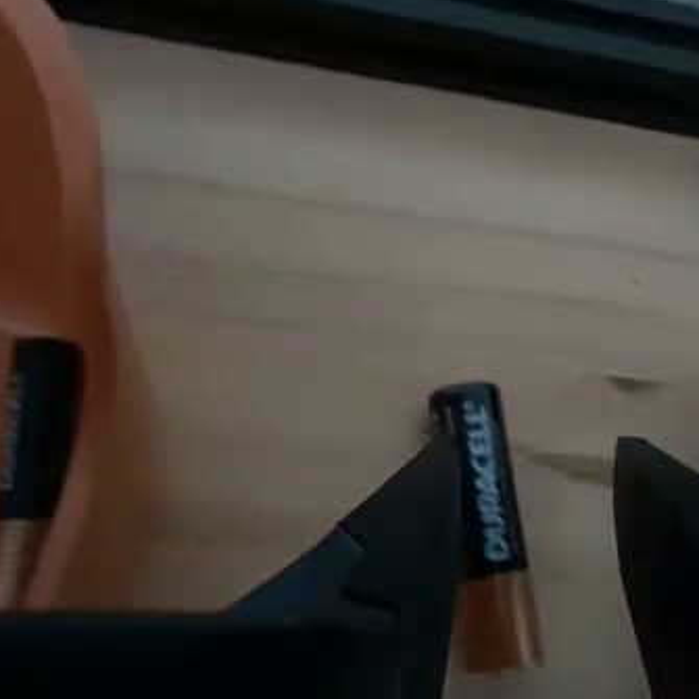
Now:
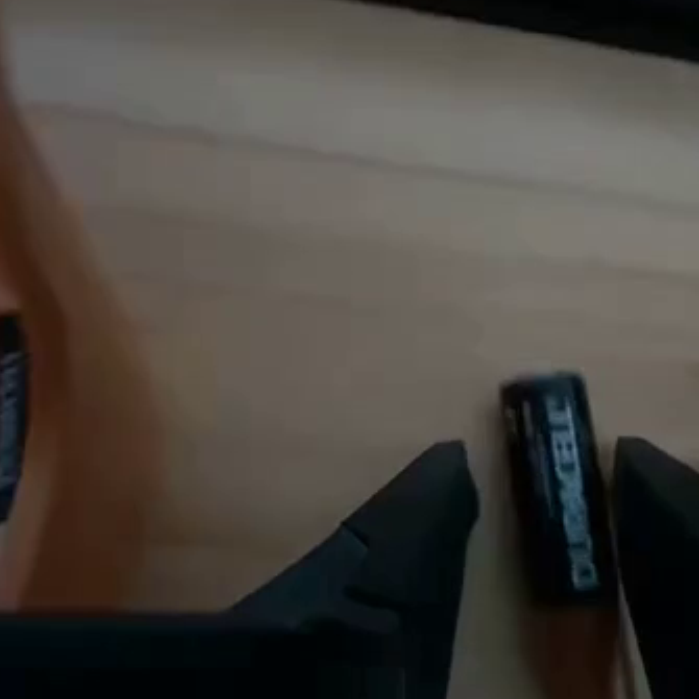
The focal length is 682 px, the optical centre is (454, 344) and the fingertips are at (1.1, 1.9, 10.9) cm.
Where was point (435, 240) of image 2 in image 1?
[385, 280]
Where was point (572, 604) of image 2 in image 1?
[488, 575]
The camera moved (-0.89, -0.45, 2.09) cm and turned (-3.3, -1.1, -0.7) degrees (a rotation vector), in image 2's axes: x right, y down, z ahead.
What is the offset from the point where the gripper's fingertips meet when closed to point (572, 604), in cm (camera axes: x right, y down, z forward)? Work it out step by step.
Match in image 1: (488, 575)
Lens distortion: small
With the camera's turn undone = (488, 575) rotated by (3.3, 1.1, 0.7) degrees = (498, 533)
Shift in x = 498 - 572 = -74 px
Pixels from centre = 498 - 454 = 44 px
Depth = (focal length × move right - pixels from centre × move ahead) / shift = (682 × (-0.89) - 44 × 2.09) / (-74) = (-606.98 - 91.96) / (-74) = -698.94 / (-74) = 9.4 cm
Right of the camera = (x - centre x) × depth / focal length = (572 - 454) × 9.4 / 682 = 1.6 cm
Down from the camera = (y - centre y) × depth / focal length = (604 - 344) × 9.4 / 682 = 3.6 cm
Offset = (right, down, depth) - fingertips = (1.6, 3.6, 9.4) - (1.1, 1.9, 10.9) = (0.5, 1.7, -1.5) cm
Would closing now pinch that exact spot? maybe
